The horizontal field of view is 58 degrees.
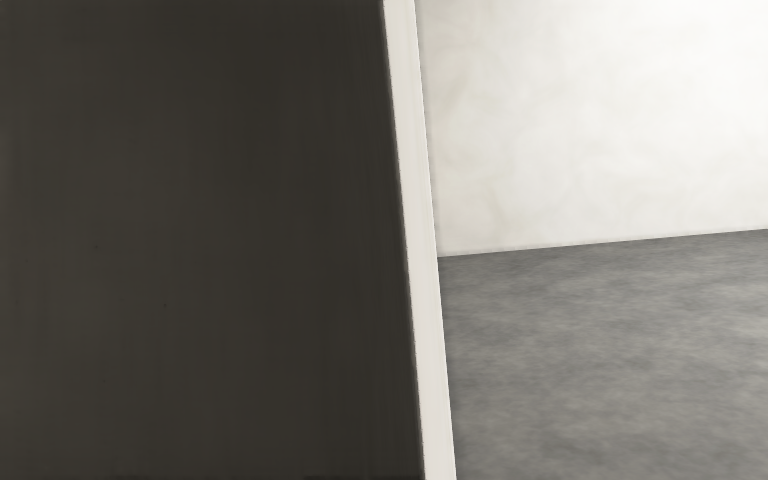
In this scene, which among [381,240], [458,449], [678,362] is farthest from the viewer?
[678,362]

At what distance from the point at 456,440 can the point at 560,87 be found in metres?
3.012

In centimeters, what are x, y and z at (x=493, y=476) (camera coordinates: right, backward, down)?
(31.6, -198.5, 68.2)

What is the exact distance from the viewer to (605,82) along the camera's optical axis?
4530 mm

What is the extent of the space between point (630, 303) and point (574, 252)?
118.2 cm

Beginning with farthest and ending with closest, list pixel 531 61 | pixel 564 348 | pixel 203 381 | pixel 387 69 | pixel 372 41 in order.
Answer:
pixel 531 61 > pixel 564 348 > pixel 387 69 > pixel 372 41 > pixel 203 381

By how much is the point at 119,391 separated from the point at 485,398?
2.431 m

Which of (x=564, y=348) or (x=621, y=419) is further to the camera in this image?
(x=564, y=348)

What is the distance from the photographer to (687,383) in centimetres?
245.3

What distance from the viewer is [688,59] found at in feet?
14.675

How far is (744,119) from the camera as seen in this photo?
4.527m

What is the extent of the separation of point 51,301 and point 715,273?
4.073m

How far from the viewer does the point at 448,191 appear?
4.730m

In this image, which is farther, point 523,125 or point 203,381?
point 523,125

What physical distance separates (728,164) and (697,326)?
80.58 inches

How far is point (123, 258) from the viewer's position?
178mm

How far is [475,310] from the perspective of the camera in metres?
3.540

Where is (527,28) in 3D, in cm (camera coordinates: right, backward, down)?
(93.7, -449.1, -138.1)

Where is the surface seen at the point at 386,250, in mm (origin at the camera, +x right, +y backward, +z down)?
(4, -1120, 17)

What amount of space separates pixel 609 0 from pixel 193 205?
4.716m

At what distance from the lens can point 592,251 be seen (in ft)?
14.869

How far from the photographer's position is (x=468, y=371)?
2.762 meters

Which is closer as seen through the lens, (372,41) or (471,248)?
(372,41)
